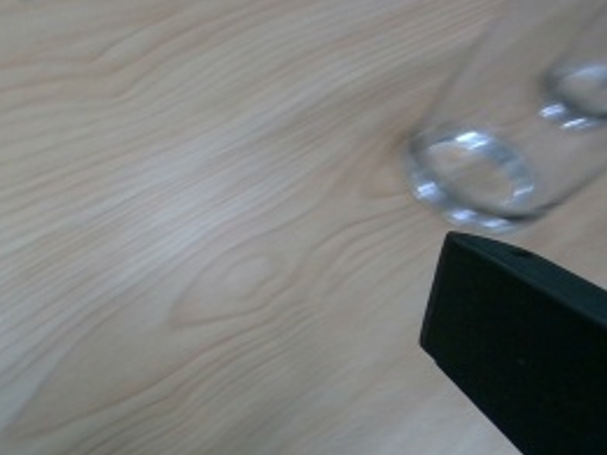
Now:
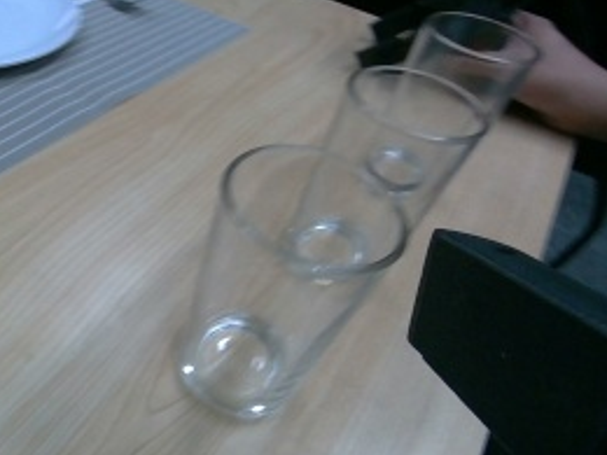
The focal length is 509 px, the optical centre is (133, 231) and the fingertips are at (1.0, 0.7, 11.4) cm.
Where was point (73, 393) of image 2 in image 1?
[281, 156]
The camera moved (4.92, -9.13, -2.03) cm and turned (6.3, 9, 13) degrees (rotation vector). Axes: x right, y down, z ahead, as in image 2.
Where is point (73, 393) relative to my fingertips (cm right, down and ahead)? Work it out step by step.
Same point in image 1: (281, 156)
Lens distortion: small
With the camera's turn undone = (281, 156) rotated by (-6.3, -9, -13) degrees = (183, 192)
Shift in y = 192 − 393 = -201 px
Pixels from centre = 192 − 231 = -39 px
Depth = (focal length × move down − pixels from centre × move ahead) ÷ shift = (509 × (-9.13) − (-39) × (-2.03)) ÷ (-201) = (-4647.17 − 79.17) ÷ (-201) = -4726.34 ÷ (-201) = 23.5 cm
Right of the camera = (x − centre x) × depth ÷ focal length = (73 − 133) × 23.5 ÷ 509 = -2.8 cm
Down from the camera = (y − centre y) × depth ÷ focal length = (393 − 231) × 23.5 ÷ 509 = 7.5 cm
From the fingertips = (right, down, depth) − fingertips = (-2.8, 7.5, 23.5) − (1.0, 0.7, 11.4) = (-3.8, 6.8, 12.1) cm
Between the fingers? no
